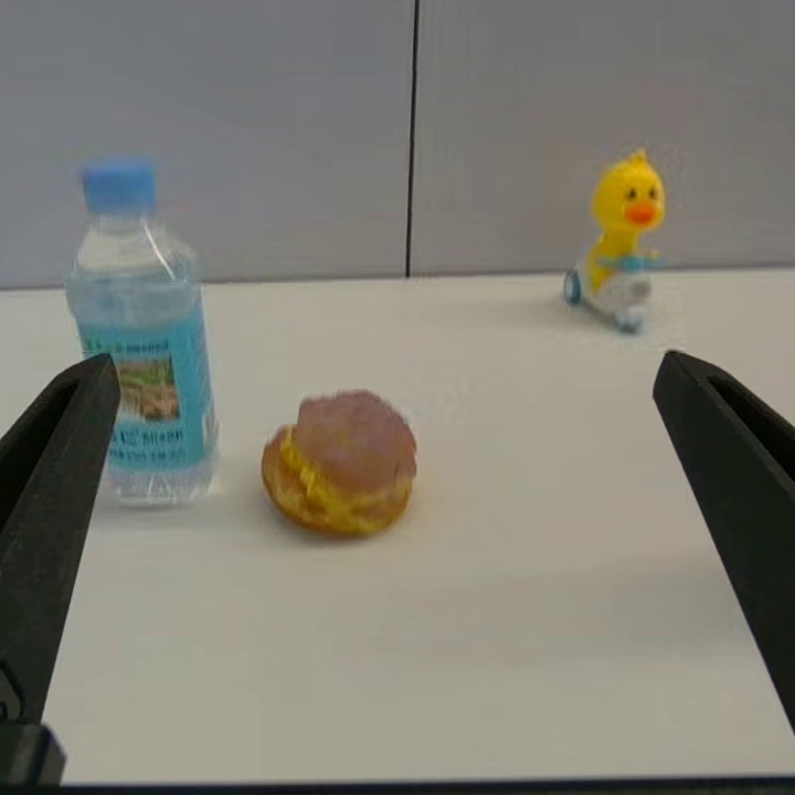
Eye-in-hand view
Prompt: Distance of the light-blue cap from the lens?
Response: Roughly 310 mm

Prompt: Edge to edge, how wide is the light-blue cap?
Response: Roughly 30 mm

